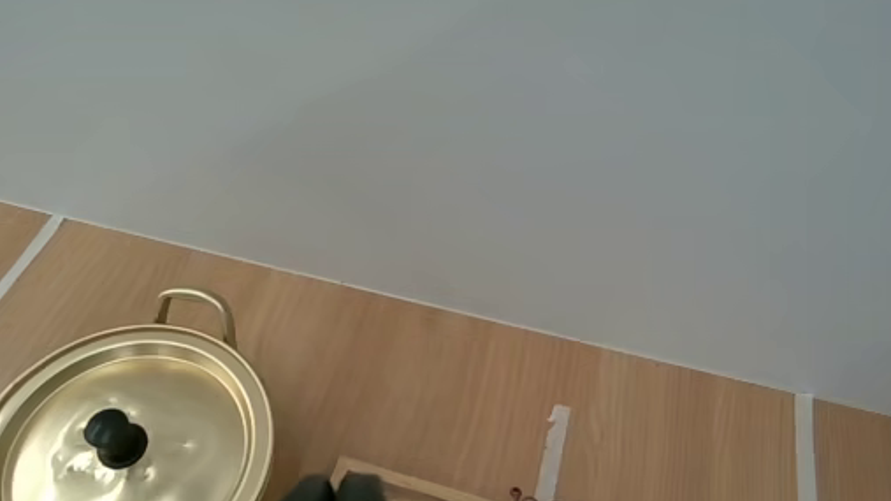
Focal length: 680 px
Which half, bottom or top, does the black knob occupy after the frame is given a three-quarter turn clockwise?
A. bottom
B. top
A.

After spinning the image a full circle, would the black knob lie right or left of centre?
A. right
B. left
B.

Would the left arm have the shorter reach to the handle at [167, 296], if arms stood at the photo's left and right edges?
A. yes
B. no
A.

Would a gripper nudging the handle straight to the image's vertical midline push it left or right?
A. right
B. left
A.

